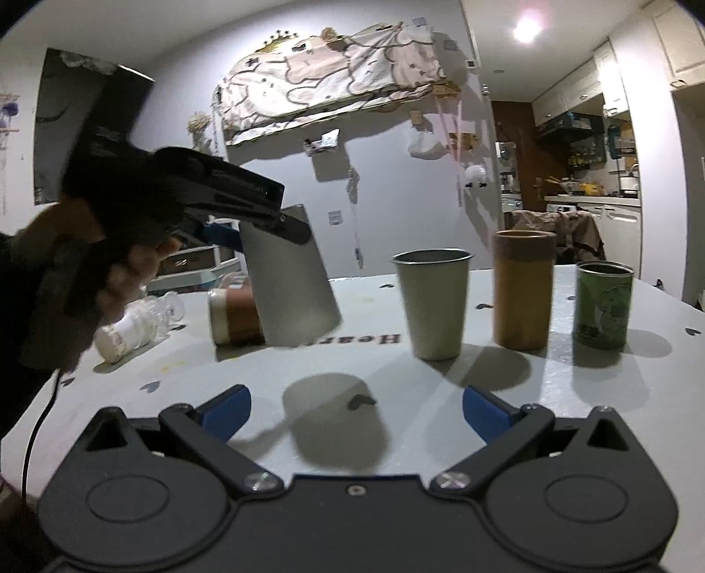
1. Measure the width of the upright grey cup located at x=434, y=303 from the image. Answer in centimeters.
Roughly 6 cm.
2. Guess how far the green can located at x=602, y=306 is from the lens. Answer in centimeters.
The camera is 27 cm from the green can located at x=602, y=306.
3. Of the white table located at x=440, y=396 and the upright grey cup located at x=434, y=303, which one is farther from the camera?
Looks like the upright grey cup.
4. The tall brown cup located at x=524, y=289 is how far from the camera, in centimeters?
It's roughly 30 cm from the lens.
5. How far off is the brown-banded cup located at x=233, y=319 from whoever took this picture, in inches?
That's 16 in.
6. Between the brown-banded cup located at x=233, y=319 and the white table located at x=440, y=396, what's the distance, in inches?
I'd say 11 in.
